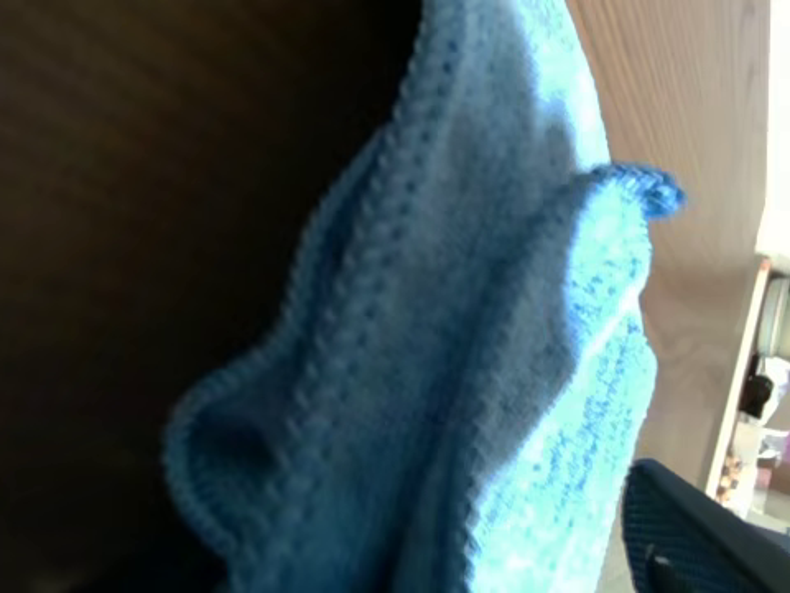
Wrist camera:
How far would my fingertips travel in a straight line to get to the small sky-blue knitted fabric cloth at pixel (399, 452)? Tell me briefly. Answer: I'd put it at 0.03 meters.
